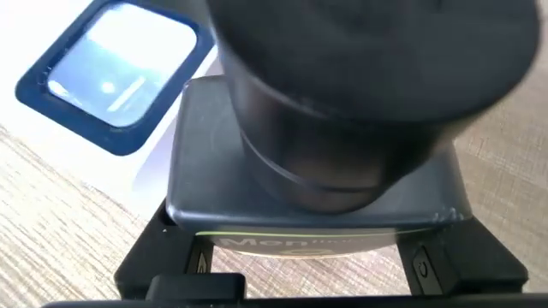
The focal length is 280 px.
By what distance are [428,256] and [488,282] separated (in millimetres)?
16

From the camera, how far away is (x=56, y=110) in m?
0.14

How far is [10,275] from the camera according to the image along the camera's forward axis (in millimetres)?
159

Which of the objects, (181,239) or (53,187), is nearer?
(181,239)

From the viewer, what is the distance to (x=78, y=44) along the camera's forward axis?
0.15 meters

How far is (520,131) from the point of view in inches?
7.78

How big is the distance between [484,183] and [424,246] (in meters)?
0.13

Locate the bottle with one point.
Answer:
(317, 162)

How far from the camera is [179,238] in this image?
3.10 inches

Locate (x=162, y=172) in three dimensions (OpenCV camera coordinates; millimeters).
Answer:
(-57, 11, 141)

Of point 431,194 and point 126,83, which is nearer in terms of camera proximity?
point 431,194

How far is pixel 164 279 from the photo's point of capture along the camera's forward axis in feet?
0.21

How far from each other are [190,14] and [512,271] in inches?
6.67

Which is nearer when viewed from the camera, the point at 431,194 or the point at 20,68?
the point at 431,194

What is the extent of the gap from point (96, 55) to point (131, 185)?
0.255 feet

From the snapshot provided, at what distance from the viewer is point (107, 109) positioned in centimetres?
13.5

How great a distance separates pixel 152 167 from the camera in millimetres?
133

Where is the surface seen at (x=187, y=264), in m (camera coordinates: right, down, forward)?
(-0.022, 0.030, 0.072)
